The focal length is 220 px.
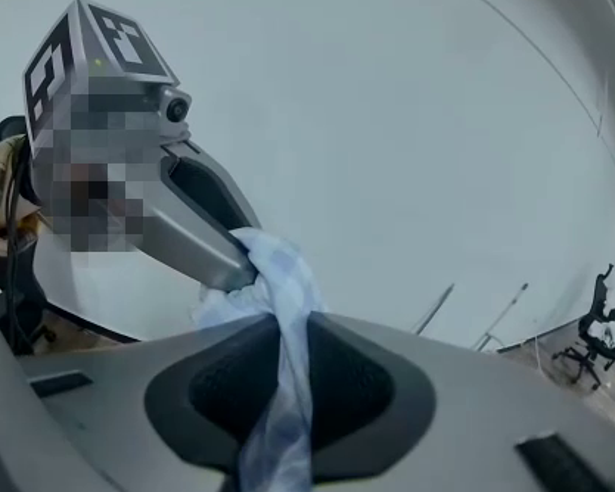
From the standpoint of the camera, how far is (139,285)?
2.482 feet

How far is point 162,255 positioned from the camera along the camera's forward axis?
0.366 ft

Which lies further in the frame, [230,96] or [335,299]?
[335,299]

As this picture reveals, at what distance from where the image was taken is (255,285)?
0.121m

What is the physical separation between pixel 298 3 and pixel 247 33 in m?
0.200

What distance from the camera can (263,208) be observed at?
2.498 feet

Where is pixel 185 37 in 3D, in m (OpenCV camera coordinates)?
(-0.392, -0.637, 0.447)

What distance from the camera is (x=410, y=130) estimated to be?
69.5 centimetres

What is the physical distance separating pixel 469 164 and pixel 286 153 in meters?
0.777

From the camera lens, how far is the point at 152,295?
785 mm

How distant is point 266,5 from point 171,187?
78.2cm

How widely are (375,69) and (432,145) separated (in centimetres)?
36.0

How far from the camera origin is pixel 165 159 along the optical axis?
11.8 centimetres

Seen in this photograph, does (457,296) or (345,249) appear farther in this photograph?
(457,296)

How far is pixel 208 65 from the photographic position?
50.8cm

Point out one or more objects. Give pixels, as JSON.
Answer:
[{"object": "cloth", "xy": [280, 405]}]

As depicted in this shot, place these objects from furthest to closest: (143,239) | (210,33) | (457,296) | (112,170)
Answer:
(457,296) > (210,33) > (143,239) > (112,170)

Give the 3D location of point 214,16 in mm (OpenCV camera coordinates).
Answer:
(-294, -699, 430)
